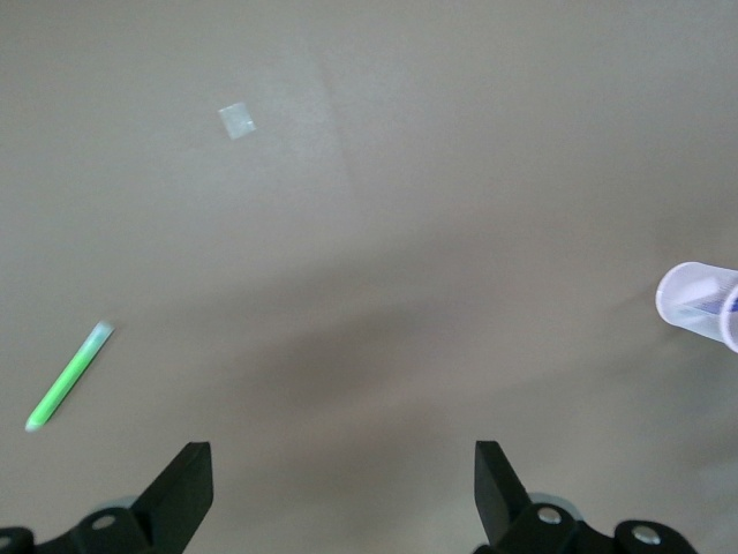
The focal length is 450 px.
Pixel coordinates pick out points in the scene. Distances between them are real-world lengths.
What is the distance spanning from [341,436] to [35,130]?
1.448 ft

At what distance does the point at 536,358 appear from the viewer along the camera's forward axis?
1.761ft

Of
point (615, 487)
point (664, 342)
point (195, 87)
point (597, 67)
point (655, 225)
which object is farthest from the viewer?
point (615, 487)

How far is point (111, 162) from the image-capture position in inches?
16.93

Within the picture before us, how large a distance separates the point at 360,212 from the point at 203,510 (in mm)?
363

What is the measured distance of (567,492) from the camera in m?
0.58

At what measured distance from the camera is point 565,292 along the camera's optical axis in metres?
0.52

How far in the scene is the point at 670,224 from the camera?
52.3 centimetres

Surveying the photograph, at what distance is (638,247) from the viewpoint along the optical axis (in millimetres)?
524

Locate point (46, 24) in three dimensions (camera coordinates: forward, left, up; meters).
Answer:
(0.400, 0.293, 0.231)

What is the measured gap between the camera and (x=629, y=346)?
0.55m

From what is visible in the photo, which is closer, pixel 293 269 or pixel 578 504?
pixel 293 269

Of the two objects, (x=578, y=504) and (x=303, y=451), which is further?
(x=578, y=504)

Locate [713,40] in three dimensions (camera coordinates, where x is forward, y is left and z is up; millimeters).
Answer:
(484, -371, 262)

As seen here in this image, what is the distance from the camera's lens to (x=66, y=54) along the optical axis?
1.335 feet

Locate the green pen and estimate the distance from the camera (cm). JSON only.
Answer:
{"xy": [68, 379], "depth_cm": 45.9}

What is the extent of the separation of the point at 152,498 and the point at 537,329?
0.48 m

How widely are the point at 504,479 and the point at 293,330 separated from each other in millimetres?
388
